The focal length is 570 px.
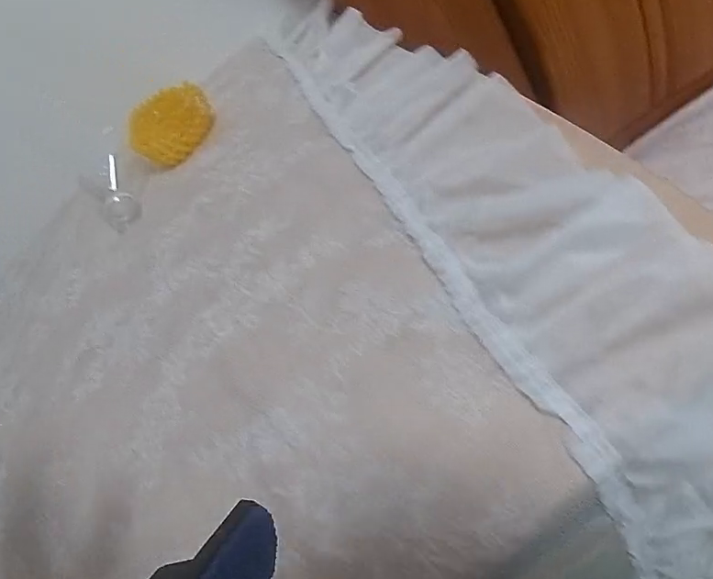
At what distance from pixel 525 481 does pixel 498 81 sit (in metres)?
0.225

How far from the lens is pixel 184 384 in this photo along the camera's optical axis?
31.9 centimetres

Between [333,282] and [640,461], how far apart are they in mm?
179

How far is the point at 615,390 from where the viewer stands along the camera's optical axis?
7.38 inches

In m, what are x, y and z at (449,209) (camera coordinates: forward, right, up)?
(0.277, 0.045, 0.040)

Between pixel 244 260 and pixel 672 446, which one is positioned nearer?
pixel 672 446

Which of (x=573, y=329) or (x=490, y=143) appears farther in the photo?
(x=490, y=143)

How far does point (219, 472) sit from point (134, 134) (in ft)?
1.137

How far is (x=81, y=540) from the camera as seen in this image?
0.299 m

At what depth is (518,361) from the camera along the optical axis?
215 millimetres

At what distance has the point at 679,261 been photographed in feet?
0.627

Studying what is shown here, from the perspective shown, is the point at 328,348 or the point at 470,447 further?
the point at 328,348

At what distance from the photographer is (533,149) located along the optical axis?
267 mm

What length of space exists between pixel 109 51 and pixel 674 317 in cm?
59.4

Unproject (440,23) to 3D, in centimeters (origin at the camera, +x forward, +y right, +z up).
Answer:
(52.6, 7.1, 26.9)

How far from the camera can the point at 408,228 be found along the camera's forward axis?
290 mm

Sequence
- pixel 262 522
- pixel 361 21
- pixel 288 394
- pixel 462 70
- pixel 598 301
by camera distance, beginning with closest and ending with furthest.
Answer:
1. pixel 262 522
2. pixel 598 301
3. pixel 288 394
4. pixel 462 70
5. pixel 361 21

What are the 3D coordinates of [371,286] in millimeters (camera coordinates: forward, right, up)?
(284, 7, 1)

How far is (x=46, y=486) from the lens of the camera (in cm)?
34.8

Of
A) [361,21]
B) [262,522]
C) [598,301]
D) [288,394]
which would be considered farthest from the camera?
[361,21]

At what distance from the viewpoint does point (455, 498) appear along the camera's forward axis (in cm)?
19.9

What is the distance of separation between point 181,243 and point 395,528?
28.3 centimetres

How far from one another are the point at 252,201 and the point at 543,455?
0.274 metres
